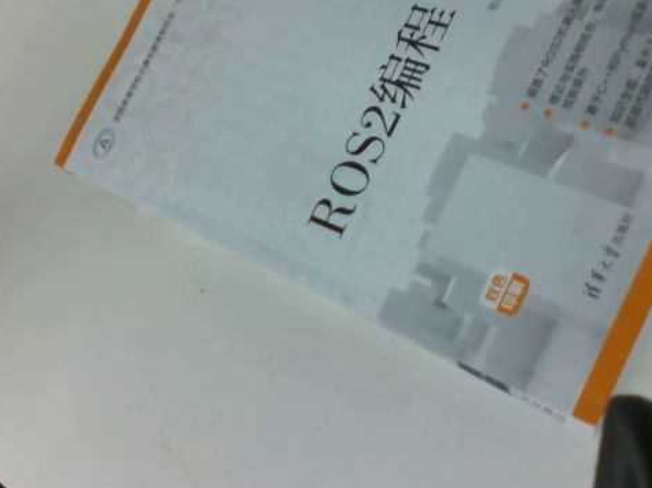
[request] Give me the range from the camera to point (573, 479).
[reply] 0.292 m.
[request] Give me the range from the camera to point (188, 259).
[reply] 0.384 m.
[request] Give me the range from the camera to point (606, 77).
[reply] 0.281 m.
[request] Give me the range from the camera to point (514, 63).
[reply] 0.295 m.
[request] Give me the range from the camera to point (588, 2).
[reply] 0.291 m.
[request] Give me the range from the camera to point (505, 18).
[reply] 0.301 m.
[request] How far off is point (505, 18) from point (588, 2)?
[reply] 0.029 m.
